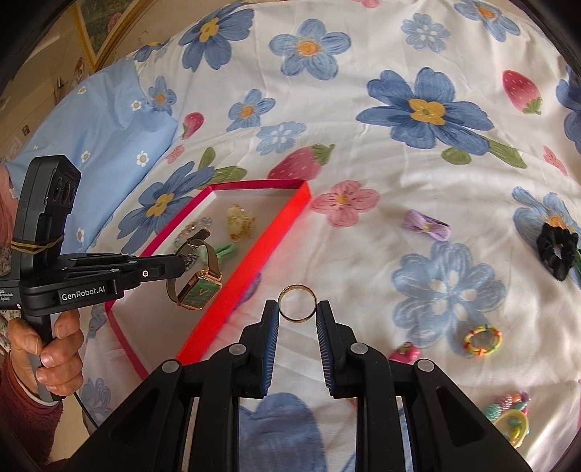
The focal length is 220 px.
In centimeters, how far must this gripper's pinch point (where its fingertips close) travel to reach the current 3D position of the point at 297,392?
6.5

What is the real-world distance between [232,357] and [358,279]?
0.142 metres

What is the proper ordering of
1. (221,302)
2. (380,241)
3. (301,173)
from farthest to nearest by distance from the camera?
(301,173), (380,241), (221,302)

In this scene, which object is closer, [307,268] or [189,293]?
[189,293]

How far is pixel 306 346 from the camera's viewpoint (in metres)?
0.161

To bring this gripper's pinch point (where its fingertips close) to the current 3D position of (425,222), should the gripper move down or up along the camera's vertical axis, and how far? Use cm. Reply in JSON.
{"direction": "up", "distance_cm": 6.1}

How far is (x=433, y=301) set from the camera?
0.154 metres

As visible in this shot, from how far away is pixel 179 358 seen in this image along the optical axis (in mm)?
149

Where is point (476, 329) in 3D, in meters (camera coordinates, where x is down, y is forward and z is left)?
(0.063, 0.122, -0.141)

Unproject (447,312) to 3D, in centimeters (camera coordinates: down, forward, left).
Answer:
(5.1, 14.4, -12.3)

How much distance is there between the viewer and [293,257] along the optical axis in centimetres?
22.9

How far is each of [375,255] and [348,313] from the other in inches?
2.47

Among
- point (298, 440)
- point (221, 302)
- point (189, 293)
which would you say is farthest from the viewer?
point (221, 302)

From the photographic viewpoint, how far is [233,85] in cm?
46.4

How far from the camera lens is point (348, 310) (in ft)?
0.569

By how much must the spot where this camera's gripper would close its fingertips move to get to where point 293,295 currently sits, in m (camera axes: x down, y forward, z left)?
(0.005, 0.069, 0.003)

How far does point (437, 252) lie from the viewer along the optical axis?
17.8 centimetres

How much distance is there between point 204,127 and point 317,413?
2.336ft

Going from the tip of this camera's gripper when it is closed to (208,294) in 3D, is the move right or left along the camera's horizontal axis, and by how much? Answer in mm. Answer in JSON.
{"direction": "left", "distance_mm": 66}

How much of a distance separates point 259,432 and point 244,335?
9.4 cm

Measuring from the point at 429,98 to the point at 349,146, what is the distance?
9.49 inches

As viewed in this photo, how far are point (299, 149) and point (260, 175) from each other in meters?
0.085

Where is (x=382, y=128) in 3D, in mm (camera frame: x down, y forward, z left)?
(-215, 337, -156)

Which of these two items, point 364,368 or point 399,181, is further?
point 399,181

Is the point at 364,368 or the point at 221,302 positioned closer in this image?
the point at 364,368

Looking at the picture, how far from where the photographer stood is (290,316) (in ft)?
0.604

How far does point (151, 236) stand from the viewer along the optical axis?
361 mm
